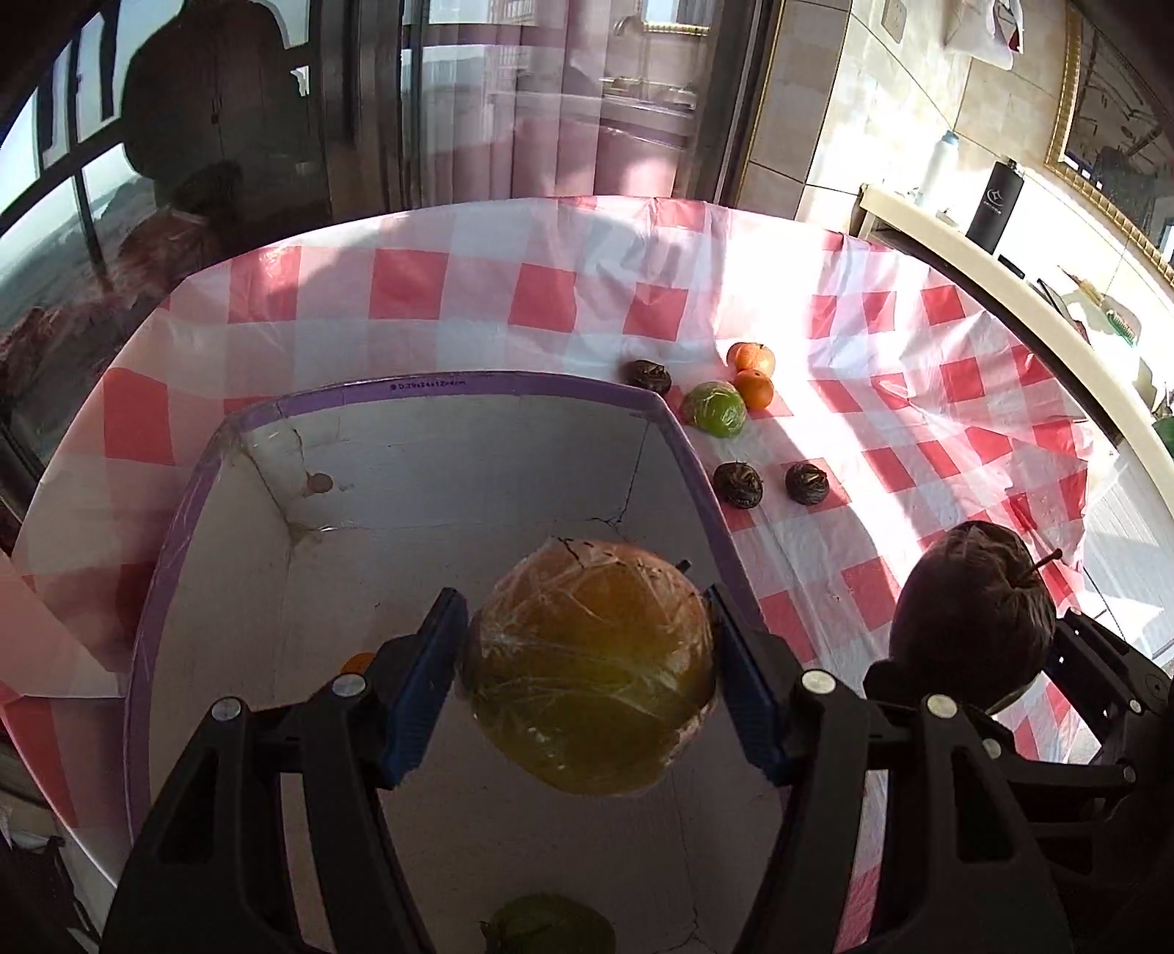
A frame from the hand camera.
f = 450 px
A grasp on the green fruit near 715,405 requires a jaw opening of about 6cm.
